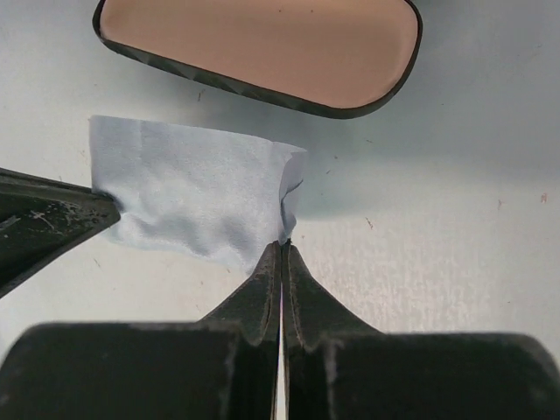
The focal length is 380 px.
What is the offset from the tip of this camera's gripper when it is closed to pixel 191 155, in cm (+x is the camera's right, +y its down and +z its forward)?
(-4.0, -4.1, 1.7)

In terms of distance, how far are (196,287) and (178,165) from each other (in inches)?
4.73

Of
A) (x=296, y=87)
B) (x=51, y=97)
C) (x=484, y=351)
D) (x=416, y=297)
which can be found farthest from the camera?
(x=51, y=97)

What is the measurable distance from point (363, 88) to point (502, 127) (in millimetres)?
64

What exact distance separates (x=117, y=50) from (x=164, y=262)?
0.144 m

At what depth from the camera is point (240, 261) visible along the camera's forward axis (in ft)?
0.551

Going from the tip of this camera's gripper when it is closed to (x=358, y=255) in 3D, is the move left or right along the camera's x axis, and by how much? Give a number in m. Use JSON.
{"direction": "right", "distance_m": 0.041}

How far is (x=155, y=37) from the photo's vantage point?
178mm

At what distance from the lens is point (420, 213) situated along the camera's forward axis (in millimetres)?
180

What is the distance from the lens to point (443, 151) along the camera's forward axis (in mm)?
168

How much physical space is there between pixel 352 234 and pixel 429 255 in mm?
39

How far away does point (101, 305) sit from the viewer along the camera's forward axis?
0.321 metres

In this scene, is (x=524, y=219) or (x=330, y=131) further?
(x=330, y=131)

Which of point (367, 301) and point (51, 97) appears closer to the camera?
point (367, 301)

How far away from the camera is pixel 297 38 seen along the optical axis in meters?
0.170

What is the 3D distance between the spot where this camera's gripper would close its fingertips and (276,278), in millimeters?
43

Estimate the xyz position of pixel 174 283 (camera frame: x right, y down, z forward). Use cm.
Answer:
(-7.6, 5.2, 27.2)

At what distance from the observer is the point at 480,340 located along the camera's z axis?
32mm

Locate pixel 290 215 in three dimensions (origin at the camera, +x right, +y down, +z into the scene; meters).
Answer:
(0.004, 0.002, 0.149)

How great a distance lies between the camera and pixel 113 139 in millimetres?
171

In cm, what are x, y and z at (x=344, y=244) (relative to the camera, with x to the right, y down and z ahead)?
(3.5, 1.9, 20.3)

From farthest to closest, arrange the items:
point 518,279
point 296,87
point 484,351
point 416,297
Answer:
1. point 416,297
2. point 518,279
3. point 296,87
4. point 484,351

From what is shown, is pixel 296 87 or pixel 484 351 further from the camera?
pixel 296 87

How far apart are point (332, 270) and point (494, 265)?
8.0cm

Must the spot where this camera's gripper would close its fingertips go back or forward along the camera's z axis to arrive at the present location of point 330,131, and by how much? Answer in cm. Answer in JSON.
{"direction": "forward", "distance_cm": 4.0}

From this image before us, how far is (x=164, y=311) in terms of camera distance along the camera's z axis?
28.5cm

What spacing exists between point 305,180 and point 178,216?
0.070 m
